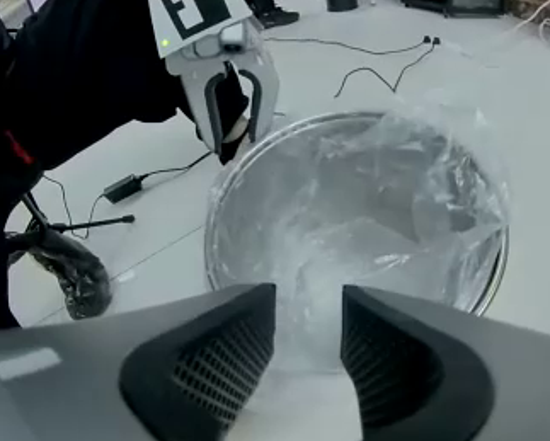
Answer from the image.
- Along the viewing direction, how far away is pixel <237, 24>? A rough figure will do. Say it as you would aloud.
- eight inches
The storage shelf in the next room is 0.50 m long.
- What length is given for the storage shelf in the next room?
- 0.50 m
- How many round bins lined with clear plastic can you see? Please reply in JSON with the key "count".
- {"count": 1}
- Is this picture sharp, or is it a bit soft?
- A bit soft and grainy
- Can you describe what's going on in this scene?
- A gripper's two dark, textured fingertips point toward a round bin lined with clear plastic, standing on a pale floor. At the upper left, someone in dark sleeves is holding another gripper device with a black and white marker on it near the bin's rim. Black cables and a small dark box on a cord lie on the floor around it.
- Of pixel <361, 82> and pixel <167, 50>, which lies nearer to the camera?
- pixel <167, 50>
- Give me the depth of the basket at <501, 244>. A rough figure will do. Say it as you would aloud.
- six inches
